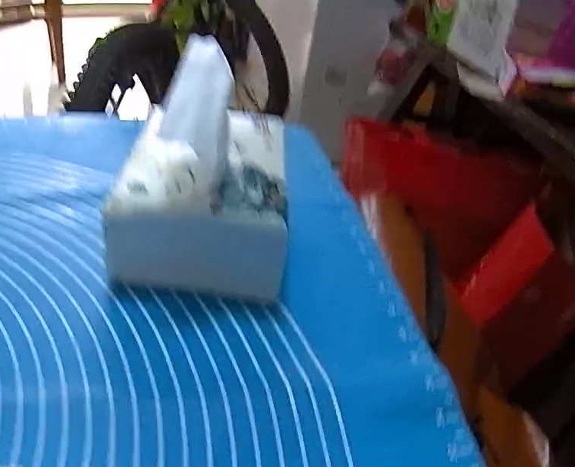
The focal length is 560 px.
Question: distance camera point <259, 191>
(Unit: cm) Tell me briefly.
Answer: Close to 28.3 cm.

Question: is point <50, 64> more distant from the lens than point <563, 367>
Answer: yes

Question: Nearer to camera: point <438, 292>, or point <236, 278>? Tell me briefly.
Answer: Looks like point <236, 278>.

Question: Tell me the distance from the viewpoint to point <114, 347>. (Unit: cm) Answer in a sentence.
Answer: I'd estimate 25.2 cm.

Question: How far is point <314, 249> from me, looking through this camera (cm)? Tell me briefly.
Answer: Depth: 35.1 cm.

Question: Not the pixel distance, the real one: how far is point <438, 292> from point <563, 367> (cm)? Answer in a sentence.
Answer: I get 27.3 cm.

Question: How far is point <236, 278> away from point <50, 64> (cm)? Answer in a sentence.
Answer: It's about 208.8 cm.

